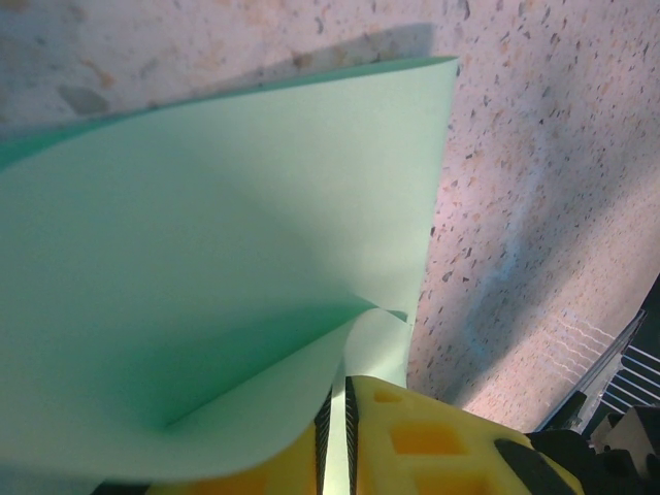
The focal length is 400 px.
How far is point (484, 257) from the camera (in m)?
0.12
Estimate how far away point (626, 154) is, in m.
0.17
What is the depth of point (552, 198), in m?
0.14
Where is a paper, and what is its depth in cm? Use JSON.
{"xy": [191, 242], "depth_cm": 5.3}
